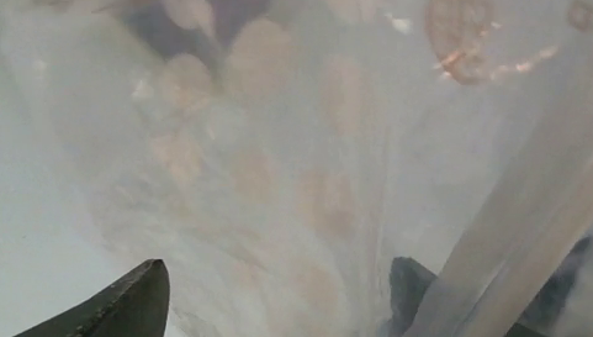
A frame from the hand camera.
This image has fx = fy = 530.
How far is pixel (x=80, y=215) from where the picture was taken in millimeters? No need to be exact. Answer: 338mm
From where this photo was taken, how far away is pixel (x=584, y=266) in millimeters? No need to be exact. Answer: 127mm
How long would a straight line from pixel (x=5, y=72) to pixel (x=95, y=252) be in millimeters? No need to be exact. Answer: 125mm
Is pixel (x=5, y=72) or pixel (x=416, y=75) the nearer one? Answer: pixel (x=5, y=72)
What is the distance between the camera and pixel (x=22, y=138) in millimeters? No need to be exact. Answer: 327mm
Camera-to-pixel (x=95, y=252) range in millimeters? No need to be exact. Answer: 340mm
